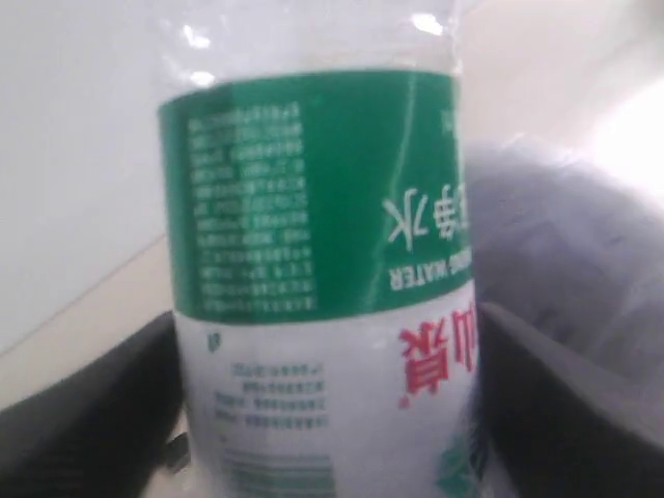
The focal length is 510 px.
How much extra depth does the spot at (122, 265) have over the spot at (97, 53) (cm)?
16.1
Of the spot at (571, 21) and the spot at (611, 153), which lies nearer to the camera?
spot at (611, 153)
Tell me the distance from the viewpoint to the spot at (85, 180). [cm]
46.7
Checking: how far is the spot at (153, 211) from my camera right now (cm)?
57.0
How far from the camera would you say the spot at (55, 116) is (cm)?
40.2
